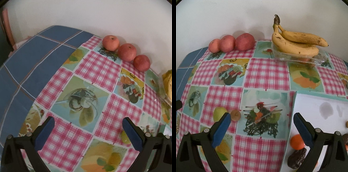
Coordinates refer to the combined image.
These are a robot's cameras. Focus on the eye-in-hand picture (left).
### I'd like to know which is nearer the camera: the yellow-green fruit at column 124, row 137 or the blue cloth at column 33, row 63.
The yellow-green fruit

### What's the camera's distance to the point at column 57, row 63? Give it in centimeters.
24.6 cm

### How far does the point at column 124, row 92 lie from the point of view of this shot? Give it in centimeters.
23.2 cm

